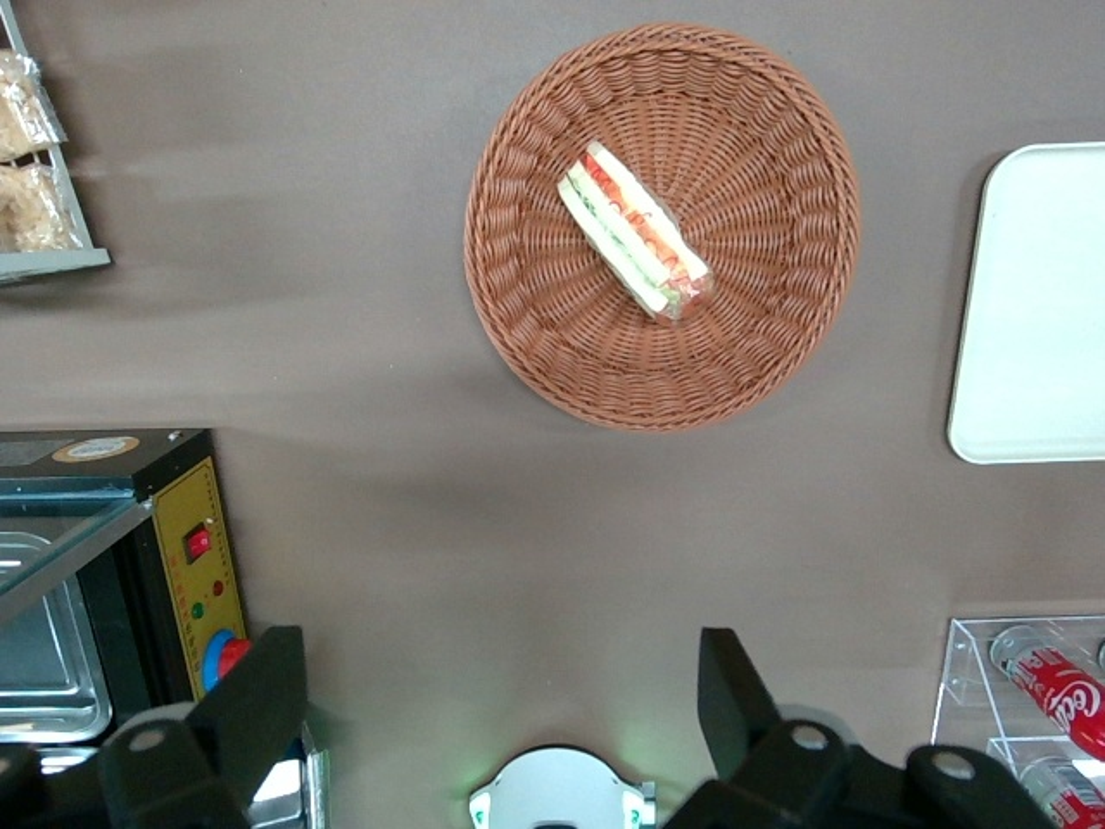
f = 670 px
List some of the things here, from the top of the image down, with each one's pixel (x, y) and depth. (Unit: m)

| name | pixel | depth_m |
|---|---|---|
| round wicker basket | [757, 173] | 0.520 |
| packaged bread | [620, 218] | 0.466 |
| gray metal rack | [14, 266] | 0.472 |
| white rectangular tray | [1029, 387] | 0.584 |
| black yellow toaster oven | [119, 598] | 0.502 |
| red soda bottle | [1071, 698] | 0.581 |

